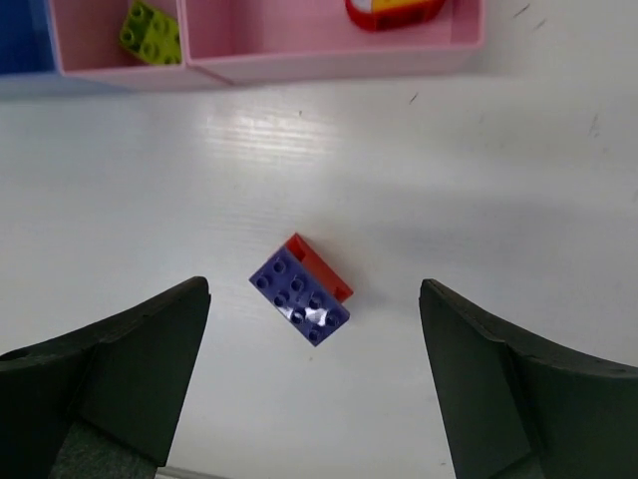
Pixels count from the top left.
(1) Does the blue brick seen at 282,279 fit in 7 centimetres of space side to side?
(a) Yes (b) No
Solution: a
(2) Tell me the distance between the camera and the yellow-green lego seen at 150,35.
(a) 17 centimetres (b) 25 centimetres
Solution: b
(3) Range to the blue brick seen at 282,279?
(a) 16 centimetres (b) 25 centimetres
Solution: b
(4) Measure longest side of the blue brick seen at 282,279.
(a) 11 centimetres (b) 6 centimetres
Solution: b
